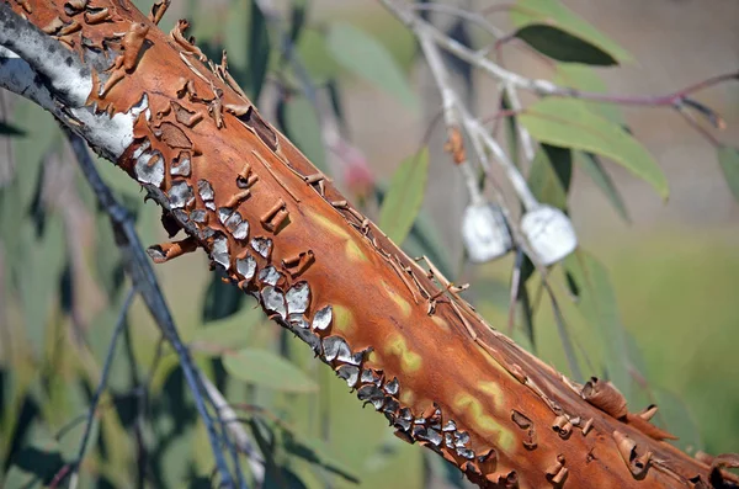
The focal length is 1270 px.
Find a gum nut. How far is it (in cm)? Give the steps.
Position in the image: (548, 234)
Endpoints: (533, 210), (563, 258)
Span in the image = √((563 − 533)² + (258 − 210)²) = 57 px
Actual span ≈ 2.2 cm
Depth = focal length × actual span / span in the image = 1270 × 2.2 / 57 = 49.0 cm
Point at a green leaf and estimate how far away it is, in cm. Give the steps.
Position in the image: (591, 137)
Endpoints: (530, 106), (666, 180)
Span in the image = √((666 − 530)² + (180 − 106)²) = 155 px
Actual span ≈ 6.2 cm
Depth = focal length × actual span / span in the image = 1270 × 6.2 / 155 = 50.8 cm
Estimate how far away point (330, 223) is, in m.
0.38
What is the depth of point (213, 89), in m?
0.38
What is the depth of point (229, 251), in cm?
37.7
